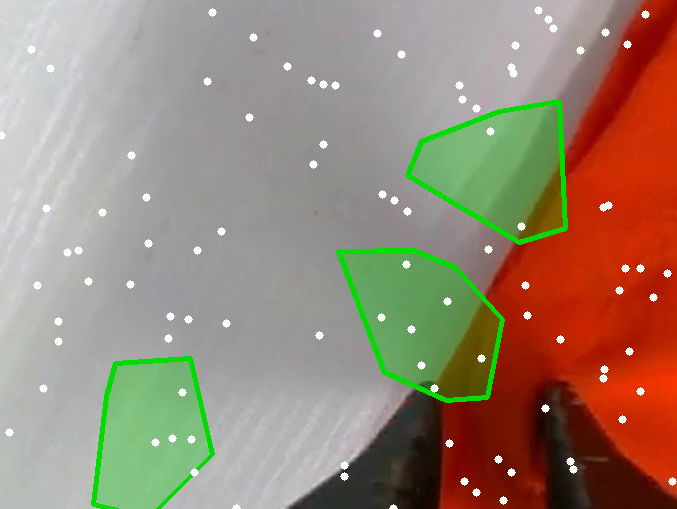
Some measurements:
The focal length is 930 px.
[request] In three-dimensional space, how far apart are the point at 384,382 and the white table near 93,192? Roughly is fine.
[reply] About 2 in.
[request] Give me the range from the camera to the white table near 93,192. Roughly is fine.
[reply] About 6 in.
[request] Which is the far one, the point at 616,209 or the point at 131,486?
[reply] The point at 131,486.
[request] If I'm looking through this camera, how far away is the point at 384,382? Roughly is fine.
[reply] About 6 in.
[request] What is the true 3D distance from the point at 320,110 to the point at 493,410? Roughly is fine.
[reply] About 2 in.
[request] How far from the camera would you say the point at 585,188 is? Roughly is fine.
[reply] About 6 in.
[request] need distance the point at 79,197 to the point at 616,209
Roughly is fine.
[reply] About 3 in.
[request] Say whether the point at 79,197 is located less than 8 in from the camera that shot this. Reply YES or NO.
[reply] YES.
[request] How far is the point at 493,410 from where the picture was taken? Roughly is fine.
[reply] About 6 in.
